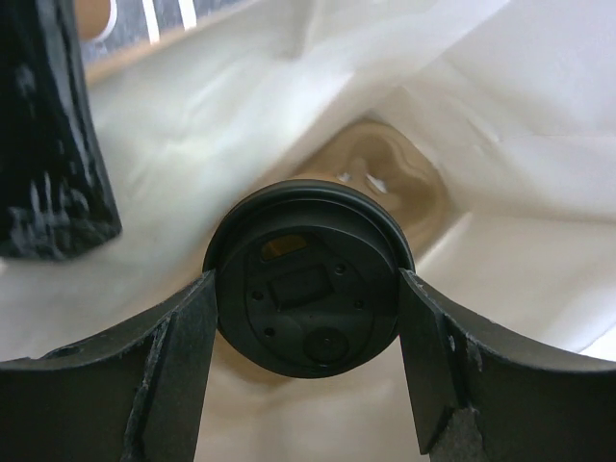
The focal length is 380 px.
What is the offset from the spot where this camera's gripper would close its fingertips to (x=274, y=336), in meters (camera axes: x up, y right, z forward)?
(-0.023, -0.014, 0.003)

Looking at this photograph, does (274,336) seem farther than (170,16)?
No

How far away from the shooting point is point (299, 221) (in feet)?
0.444

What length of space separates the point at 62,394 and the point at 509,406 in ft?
0.236

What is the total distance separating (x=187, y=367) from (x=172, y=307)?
0.018 metres

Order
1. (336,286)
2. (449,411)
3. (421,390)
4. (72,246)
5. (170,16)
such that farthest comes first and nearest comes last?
(170,16)
(336,286)
(421,390)
(449,411)
(72,246)

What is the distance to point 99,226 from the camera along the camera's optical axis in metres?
0.068

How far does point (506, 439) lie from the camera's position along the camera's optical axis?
68 millimetres

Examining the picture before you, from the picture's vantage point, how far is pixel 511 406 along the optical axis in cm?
6.4

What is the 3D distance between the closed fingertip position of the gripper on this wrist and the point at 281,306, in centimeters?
1.5

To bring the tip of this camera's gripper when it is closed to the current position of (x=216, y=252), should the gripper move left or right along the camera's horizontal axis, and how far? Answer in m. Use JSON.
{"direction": "left", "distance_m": 0.037}

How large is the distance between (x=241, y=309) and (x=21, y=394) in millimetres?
101

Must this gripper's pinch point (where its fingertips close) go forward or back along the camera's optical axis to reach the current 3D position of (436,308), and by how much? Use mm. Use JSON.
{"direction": "back", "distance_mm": 45}

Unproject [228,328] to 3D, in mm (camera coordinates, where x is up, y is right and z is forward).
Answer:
(-39, -34, 152)

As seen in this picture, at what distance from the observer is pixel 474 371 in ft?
0.258

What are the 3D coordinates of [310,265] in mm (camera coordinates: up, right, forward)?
(-12, -1, 140)

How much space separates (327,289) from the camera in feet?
0.476

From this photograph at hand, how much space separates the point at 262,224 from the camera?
0.140m

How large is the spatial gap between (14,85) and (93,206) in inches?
0.95

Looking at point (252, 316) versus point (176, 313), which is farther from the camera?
point (252, 316)

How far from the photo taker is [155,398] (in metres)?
0.087

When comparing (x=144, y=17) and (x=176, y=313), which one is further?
(x=144, y=17)

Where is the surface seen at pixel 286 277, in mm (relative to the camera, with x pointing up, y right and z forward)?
(-17, -10, 143)

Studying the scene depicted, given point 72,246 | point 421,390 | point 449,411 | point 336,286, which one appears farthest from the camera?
point 336,286

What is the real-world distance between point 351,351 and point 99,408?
0.106 meters

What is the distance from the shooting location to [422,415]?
11.6 centimetres
